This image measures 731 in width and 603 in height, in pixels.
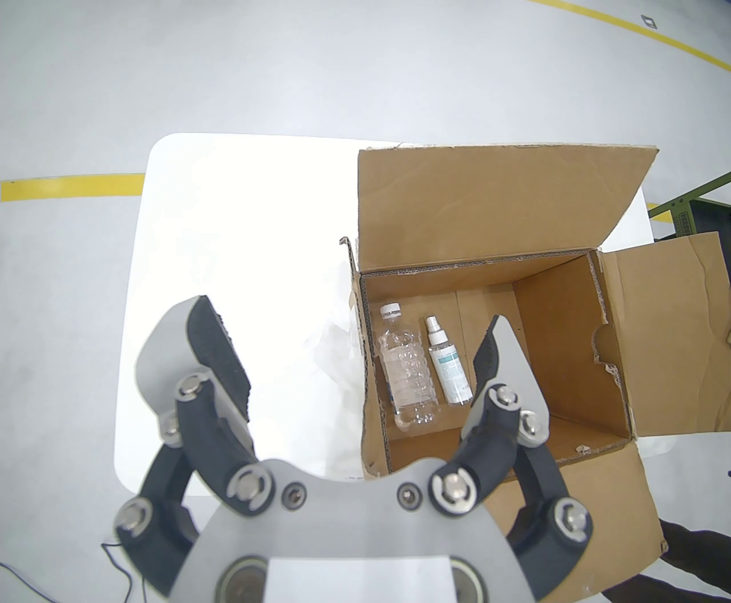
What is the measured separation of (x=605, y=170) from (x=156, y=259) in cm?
59.8

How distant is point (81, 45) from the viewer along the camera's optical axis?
1.151 metres

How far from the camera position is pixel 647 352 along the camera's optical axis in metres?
0.296

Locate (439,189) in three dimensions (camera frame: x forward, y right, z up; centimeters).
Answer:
(23.7, 7.4, 10.0)

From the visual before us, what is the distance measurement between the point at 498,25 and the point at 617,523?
225.0 centimetres

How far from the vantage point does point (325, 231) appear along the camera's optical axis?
0.467 meters

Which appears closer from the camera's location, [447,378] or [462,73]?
[447,378]

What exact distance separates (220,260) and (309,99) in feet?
3.806

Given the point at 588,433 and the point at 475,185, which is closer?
the point at 475,185

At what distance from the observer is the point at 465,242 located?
290 millimetres

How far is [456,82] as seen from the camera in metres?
1.320

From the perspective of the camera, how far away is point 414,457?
1.106 ft

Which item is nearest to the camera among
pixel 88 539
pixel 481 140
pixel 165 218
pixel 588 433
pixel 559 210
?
pixel 559 210

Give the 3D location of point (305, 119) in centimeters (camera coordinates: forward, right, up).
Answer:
(119.5, -22.1, 82.7)

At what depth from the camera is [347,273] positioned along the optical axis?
460 millimetres

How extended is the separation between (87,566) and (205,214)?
4.343ft

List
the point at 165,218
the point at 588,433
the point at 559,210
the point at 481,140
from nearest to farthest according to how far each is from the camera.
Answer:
the point at 559,210, the point at 588,433, the point at 165,218, the point at 481,140

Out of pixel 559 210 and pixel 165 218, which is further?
pixel 165 218

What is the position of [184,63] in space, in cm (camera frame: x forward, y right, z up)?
(118.3, -79.7, 112.5)

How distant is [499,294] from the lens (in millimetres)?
472

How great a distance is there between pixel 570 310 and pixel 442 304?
0.581 feet

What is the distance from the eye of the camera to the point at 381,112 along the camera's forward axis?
4.076 ft

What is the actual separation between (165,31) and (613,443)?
7.044 ft
